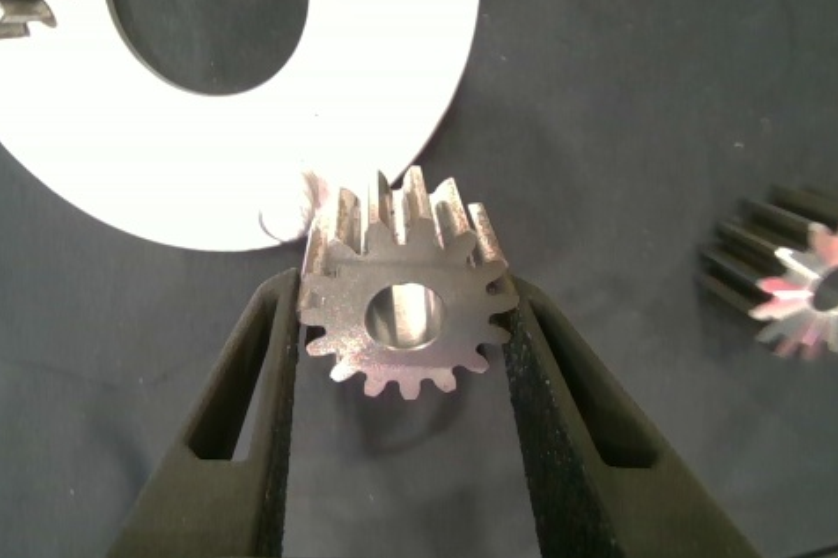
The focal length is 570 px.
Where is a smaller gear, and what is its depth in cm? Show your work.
Pixel: (349, 324)
Endpoints: (298, 306), (506, 264)
Size in pixels = √((506 - 298)² + (306 - 264)²) = 212 px
Physical size ≈ 3.9 cm
Distance from the camera = focal length × physical size / size in pixels = 570 × 3.9 / 212 = 10.5 cm
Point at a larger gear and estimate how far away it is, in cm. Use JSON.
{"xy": [823, 280], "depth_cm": 16.7}
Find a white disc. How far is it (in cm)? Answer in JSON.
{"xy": [227, 161], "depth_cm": 15.9}
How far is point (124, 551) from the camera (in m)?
0.066
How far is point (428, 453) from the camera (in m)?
0.225
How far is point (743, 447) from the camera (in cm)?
23.9
